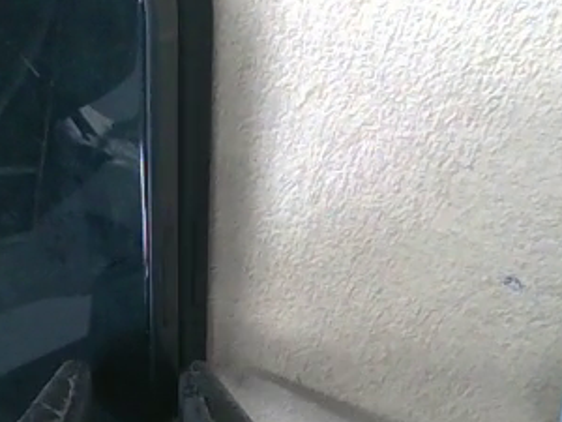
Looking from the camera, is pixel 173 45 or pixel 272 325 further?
pixel 272 325

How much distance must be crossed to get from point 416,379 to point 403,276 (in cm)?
1.9

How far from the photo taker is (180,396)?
0.139 m

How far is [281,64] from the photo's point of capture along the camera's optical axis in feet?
0.457

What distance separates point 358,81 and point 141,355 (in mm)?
59

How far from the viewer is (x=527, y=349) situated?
0.136 metres

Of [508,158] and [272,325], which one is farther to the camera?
[272,325]

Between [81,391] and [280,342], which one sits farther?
[280,342]

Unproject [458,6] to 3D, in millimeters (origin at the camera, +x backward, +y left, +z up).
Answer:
(-127, -25, 29)

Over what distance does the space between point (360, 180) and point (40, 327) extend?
0.066 m

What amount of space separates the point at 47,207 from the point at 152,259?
23 millimetres

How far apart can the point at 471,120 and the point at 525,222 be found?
17 mm

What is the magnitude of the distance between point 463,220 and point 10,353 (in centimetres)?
9.0

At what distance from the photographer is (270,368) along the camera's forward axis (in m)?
0.155

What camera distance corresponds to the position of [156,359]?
0.143 m

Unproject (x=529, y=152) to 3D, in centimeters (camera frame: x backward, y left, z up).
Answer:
(-12.9, -3.6, 0.8)

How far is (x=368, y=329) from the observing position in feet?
0.478

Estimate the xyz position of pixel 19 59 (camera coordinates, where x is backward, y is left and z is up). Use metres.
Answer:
(-0.138, 0.045, 0.026)

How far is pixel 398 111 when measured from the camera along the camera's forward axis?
13.5 cm

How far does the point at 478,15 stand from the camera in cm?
12.7

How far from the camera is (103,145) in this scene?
135 millimetres
